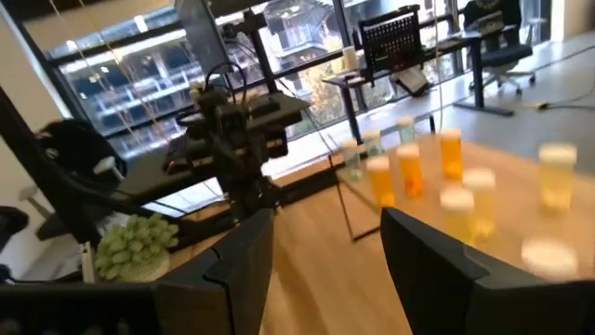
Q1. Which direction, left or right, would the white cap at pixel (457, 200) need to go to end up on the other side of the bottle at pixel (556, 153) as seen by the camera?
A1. right

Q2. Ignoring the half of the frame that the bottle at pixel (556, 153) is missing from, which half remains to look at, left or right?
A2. right

